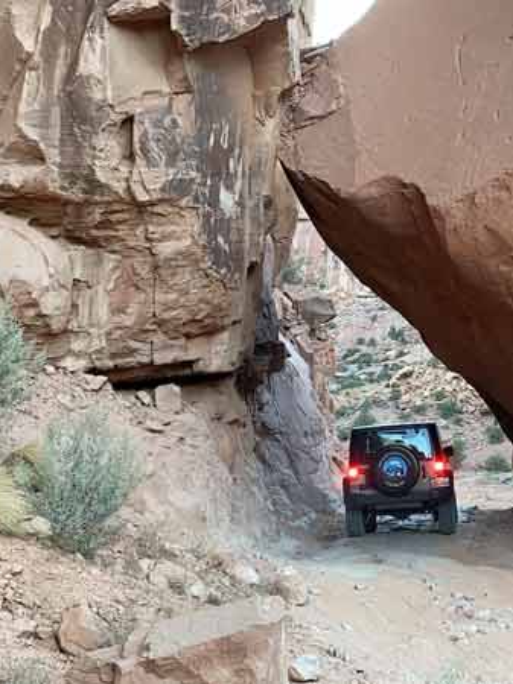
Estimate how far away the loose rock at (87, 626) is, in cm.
433.6
